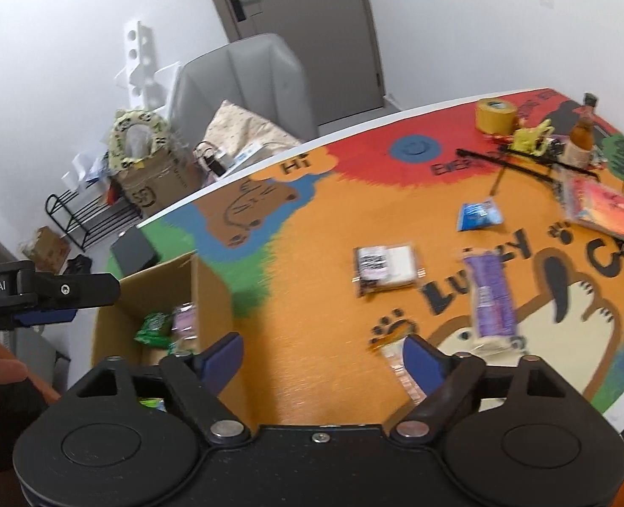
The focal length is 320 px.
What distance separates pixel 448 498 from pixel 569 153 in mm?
595

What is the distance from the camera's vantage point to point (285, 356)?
0.35 metres

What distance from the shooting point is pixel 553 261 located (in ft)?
1.07

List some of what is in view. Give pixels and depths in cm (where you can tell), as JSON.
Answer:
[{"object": "purple bar", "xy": [492, 298], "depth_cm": 29.5}, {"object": "cardboard box", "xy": [210, 287], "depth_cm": 34.5}, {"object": "clear-wrapped snack bar", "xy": [401, 374]}, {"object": "black-and-white pack", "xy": [386, 268], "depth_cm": 35.6}, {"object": "small blue packet", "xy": [479, 213], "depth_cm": 36.8}]

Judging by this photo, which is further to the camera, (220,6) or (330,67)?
(330,67)

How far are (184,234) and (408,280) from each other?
1.300 feet

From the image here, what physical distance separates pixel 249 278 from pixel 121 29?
6.127 ft

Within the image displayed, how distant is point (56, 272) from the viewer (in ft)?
6.32

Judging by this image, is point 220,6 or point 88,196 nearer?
point 220,6

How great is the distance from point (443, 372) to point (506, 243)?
35.1 centimetres

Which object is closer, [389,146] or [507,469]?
[507,469]

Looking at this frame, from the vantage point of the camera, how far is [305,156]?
0.59 metres

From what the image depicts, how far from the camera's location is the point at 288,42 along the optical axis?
1620 millimetres

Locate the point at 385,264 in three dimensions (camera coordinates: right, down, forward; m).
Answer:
(0.085, 0.012, 0.361)

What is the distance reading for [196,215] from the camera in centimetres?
56.8

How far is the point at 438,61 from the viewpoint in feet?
3.87

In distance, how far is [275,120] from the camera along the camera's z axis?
107.7 centimetres

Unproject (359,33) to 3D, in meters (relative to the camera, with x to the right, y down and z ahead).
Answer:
(0.289, -1.412, 1.656)
